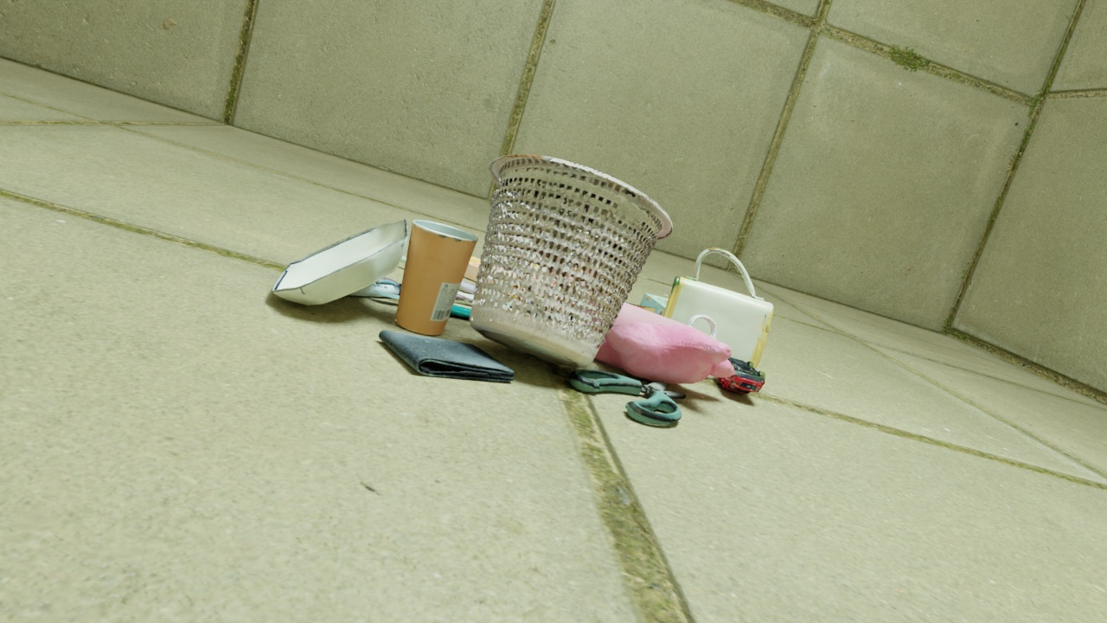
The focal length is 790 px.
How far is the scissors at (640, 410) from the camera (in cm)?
92.7
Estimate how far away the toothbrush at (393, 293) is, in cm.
112.0
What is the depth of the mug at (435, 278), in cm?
93.1
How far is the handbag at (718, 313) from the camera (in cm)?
125.7
